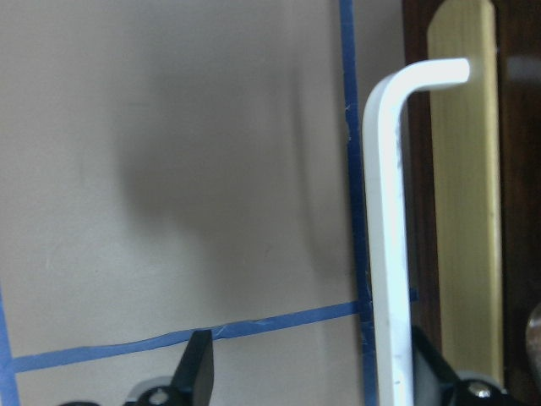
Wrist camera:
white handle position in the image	(385, 254)
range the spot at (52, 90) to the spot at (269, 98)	5 inches.
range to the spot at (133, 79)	10 inches.
